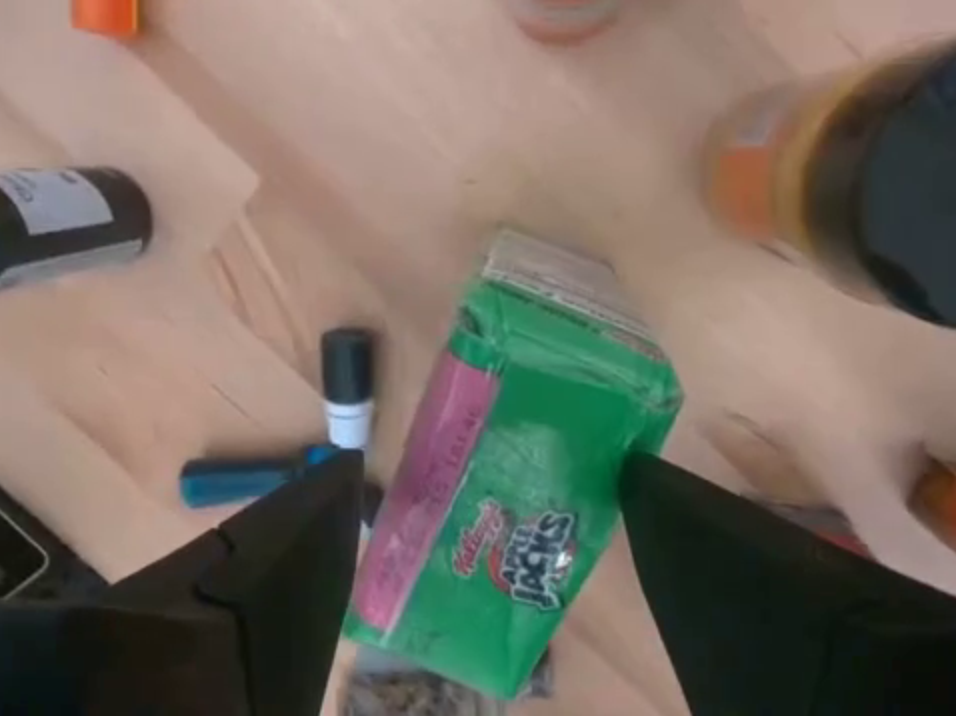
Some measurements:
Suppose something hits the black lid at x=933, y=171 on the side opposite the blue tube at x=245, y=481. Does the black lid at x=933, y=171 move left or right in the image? Left.
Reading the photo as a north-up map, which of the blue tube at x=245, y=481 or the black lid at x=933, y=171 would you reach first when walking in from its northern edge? The black lid.
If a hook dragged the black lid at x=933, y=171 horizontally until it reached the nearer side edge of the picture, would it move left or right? Right.
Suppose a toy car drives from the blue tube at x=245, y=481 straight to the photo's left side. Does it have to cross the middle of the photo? No.
